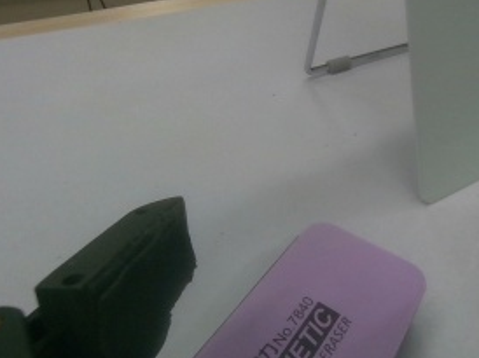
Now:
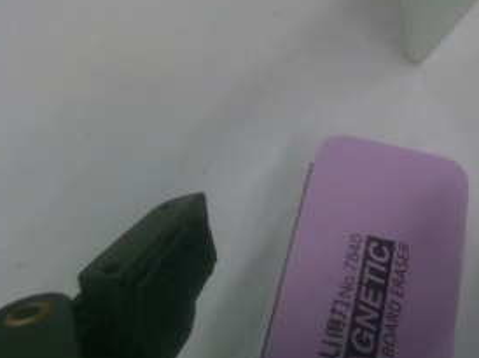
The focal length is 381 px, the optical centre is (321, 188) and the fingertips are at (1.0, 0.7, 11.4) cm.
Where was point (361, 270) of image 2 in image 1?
[301, 327]
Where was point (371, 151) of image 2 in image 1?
[349, 240]
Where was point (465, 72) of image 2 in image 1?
[470, 221]
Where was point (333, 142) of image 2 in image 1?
[319, 226]
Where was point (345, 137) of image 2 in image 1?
[332, 226]
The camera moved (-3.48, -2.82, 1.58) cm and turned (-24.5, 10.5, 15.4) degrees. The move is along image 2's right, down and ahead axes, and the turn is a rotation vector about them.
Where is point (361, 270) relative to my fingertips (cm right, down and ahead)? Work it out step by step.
Match in image 1: (301, 327)
Lens distortion: small
Corrected for the turn = (301, 327) rotated by (24.5, -10.5, -15.4) degrees = (248, 170)
Parallax in x = 248 − 361 = -113 px
Pixels from centre = 248 − 321 = -73 px
Depth = (focal length × move right − pixels from centre × move ahead) / parallax = (381 × (-3.48) − (-73) × 1.58) / (-113) = (-1325.88 − (-115.34)) / (-113) = -1210.54 / (-113) = 10.7 cm
Right of the camera = (x − centre x) × depth / focal length = (361 − 321) × 10.7 / 381 = 1.1 cm
Down from the camera = (y − centre y) × depth / focal length = (270 − 188) × 10.7 / 381 = 2.3 cm
From the fingertips = (right, down, depth) − fingertips = (1.1, 2.3, 10.7) − (1.0, 0.7, 11.4) = (0.1, 1.6, -0.7) cm
Between the fingers? maybe
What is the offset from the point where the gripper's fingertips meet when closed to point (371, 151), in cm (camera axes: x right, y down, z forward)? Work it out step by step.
Match in image 1: (349, 240)
Lens distortion: small
Corrected for the turn = (349, 240) rotated by (24.5, -10.5, -15.4) degrees = (269, 75)
Parallax in x = 269 − 371 = -102 px
Pixels from centre = 269 − 321 = -52 px
Depth = (focal length × move right − pixels from centre × move ahead) / parallax = (381 × (-3.48) − (-52) × 1.58) / (-102) = (-1325.88 − (-82.16)) / (-102) = -1243.72 / (-102) = 12.2 cm
Right of the camera = (x − centre x) × depth / focal length = (371 − 321) × 12.2 / 381 = 1.6 cm
Down from the camera = (y − centre y) × depth / focal length = (151 − 188) × 12.2 / 381 = -1.2 cm
From the fingertips = (right, down, depth) − fingertips = (1.6, -1.2, 12.2) − (1.0, 0.7, 11.4) = (0.6, -1.9, 0.8) cm
Between the fingers? maybe
